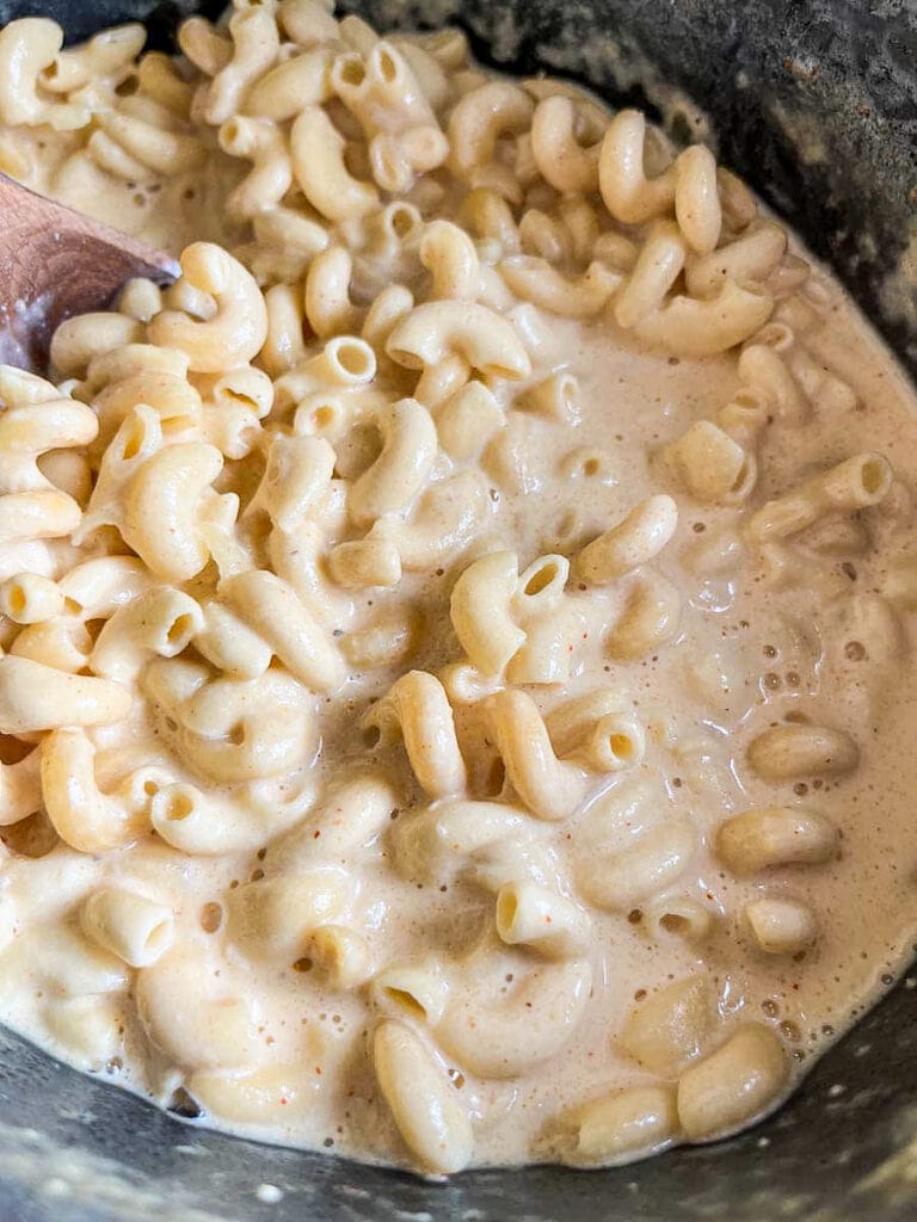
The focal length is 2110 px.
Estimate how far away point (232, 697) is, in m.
0.34
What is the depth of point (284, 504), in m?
0.35
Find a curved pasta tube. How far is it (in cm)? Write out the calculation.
Location: (232, 721)
Edge pixels: (147, 695), (314, 745)
Size in pixels = √((314 - 147)² + (745 - 695)²) = 174 px
Real size ≈ 2.8 cm
Distance from the camera = focal length · real size / size in pixels = 2110 · 2.8 / 174 = 34.0 cm
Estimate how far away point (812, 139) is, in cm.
37.7
